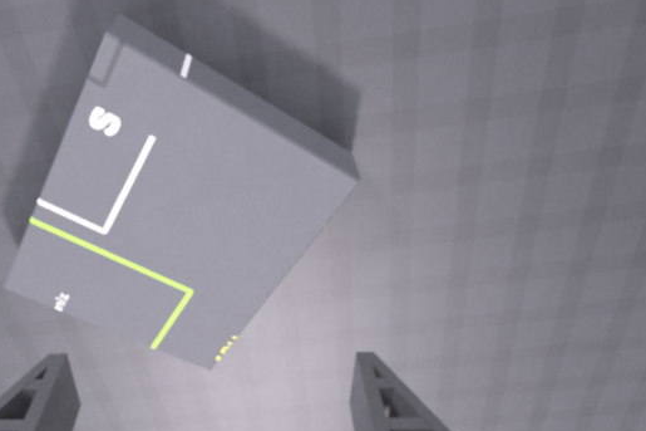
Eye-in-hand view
from the fingertips, is point x=637, y=148 under 100 mm away
Reply YES or NO.
Answer:
NO.
Tell me how far the end effector's fingertips are from the box at x=174, y=201. Answer in mm. Tell me briefly.
Answer:
98 mm, roughly.
How far from the tips of my gripper is point x=432, y=273 (mm)? Tell me briefly.
Answer:
162 mm away.
